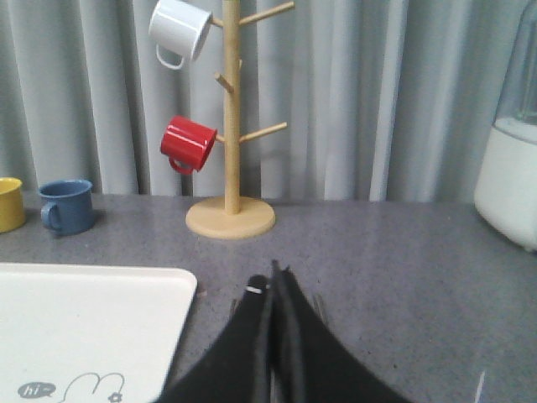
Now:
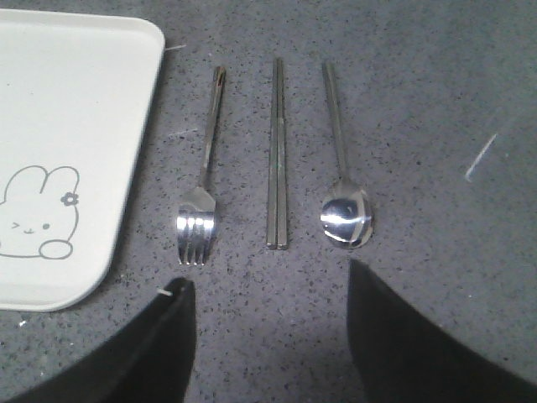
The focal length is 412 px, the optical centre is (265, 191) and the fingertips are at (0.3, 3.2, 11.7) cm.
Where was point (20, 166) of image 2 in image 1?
[79, 373]
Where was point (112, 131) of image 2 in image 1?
[152, 346]
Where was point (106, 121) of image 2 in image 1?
[149, 339]
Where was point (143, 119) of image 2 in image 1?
[178, 336]
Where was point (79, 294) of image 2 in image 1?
out of view
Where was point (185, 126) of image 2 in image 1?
[208, 341]
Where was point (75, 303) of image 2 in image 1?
out of view
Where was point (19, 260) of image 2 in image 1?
out of view
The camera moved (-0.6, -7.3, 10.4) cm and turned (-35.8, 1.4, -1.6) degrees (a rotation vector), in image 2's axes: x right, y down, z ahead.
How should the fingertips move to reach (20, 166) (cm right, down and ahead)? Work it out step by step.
Match in image 1: (79, 373)
Lens distortion: small
Without the rotation = (79, 373) rotated by (35.8, -1.4, 1.6) degrees = (77, 99)
Disparity in y = 99 - 166 = -67 px
Pixels from centre = 99 - 191 = -92 px
Depth = (focal length * move down - pixels from centre * move ahead) / disparity = (412 * (-7.3) - (-92) * 10.4) / (-67) = (-3007.6 - (-956.8)) / (-67) = -2050.8 / (-67) = 30.6 cm
Right of the camera: about -18.0 cm
Down from the camera: about -1.8 cm
Offset = (right, down, depth) - fingertips = (-18.0, -1.8, 30.6) - (0.3, 3.2, 11.7) = (-18.3, -5.0, 18.9) cm
Between the fingers? no
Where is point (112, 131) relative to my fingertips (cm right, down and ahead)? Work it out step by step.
Match in image 1: (152, 346)
Lens distortion: small
Without the rotation = (152, 346) rotated by (35.8, -1.4, 1.6) degrees = (144, 76)
Disparity in y = 76 - 131 = -55 px
Pixels from centre = 76 - 191 = -115 px
Depth = (focal length * move down - pixels from centre * move ahead) / disparity = (412 * (-7.3) - (-115) * 10.4) / (-55) = (-3007.6 - (-1196)) / (-55) = -1811.6 / (-55) = 32.9 cm
Right of the camera = (x - centre x) * depth / focal length = (112 - 265) * 32.9 / 412 = -12.2 cm
Down from the camera = (y - centre y) * depth / focal length = (131 - 191) * 32.9 / 412 = -4.8 cm
Offset = (right, down, depth) - fingertips = (-12.2, -4.8, 32.9) - (0.3, 3.2, 11.7) = (-12.5, -8.0, 21.2) cm
Between the fingers? no
